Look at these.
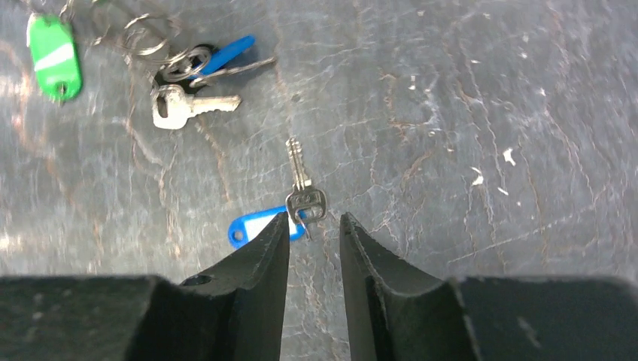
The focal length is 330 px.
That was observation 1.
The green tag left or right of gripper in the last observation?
Left.
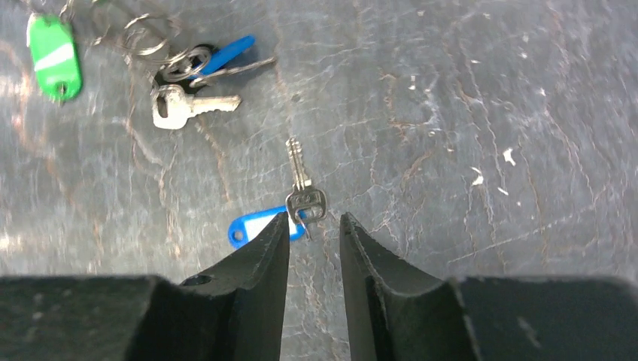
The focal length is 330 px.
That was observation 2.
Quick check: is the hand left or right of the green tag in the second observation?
Right.
